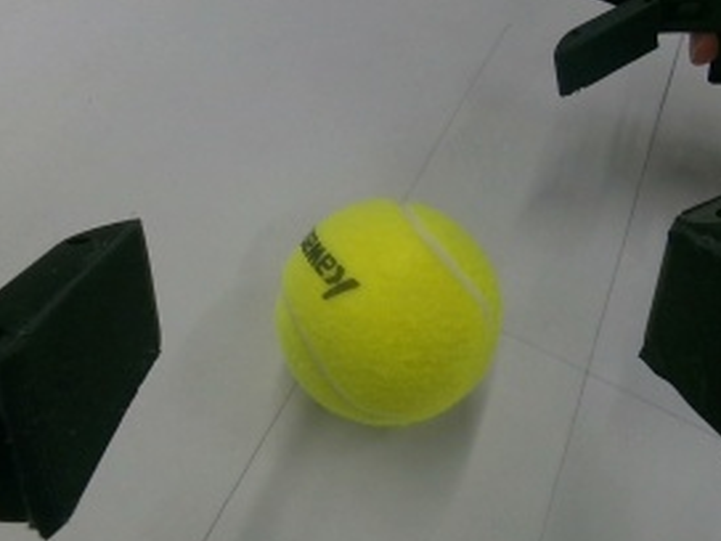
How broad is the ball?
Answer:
~6.2 centimeters
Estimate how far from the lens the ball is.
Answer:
~14.4 centimeters
